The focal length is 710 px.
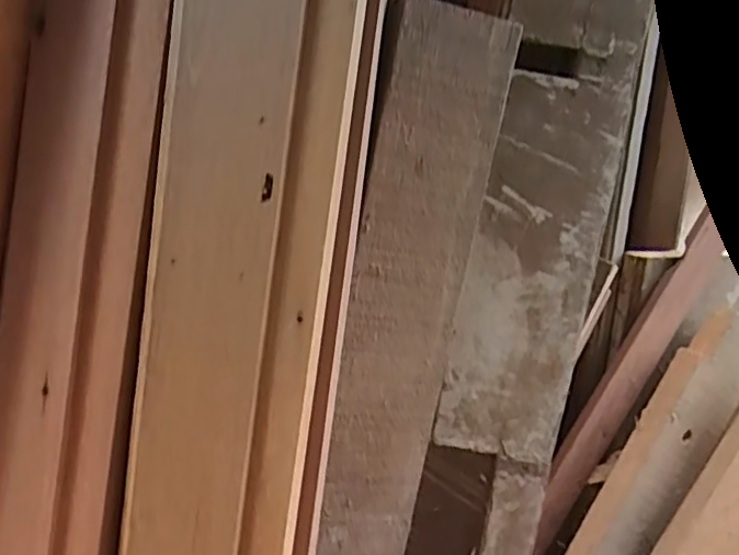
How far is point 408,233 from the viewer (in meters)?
0.622

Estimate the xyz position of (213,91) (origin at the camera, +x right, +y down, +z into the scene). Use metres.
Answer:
(-0.118, -0.140, 0.536)

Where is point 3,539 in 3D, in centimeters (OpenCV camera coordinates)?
(-29.6, 21.1, 57.4)

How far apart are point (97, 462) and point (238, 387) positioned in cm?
12.9

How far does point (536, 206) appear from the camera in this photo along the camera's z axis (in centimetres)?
68.1

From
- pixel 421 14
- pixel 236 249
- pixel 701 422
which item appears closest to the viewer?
pixel 236 249

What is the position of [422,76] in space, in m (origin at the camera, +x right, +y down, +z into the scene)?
(0.045, -0.170, 0.601)

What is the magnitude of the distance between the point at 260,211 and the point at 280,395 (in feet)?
0.451

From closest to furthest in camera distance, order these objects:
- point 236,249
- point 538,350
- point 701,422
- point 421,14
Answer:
1. point 236,249
2. point 421,14
3. point 538,350
4. point 701,422

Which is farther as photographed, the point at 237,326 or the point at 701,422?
the point at 701,422

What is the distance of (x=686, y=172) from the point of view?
831 millimetres

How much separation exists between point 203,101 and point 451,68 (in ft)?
0.693

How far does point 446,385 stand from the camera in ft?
2.317

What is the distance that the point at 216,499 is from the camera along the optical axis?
0.530m

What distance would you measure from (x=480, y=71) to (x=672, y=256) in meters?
0.348

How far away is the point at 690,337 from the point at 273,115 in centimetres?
57.8

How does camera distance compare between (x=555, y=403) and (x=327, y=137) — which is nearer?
(x=327, y=137)

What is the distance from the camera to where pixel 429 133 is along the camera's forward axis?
0.616 meters

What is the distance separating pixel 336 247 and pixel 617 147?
0.299m

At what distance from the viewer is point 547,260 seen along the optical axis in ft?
2.261

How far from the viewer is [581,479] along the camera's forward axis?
0.814m

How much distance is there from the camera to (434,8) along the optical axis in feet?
1.937

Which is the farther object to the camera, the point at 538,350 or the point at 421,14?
the point at 538,350
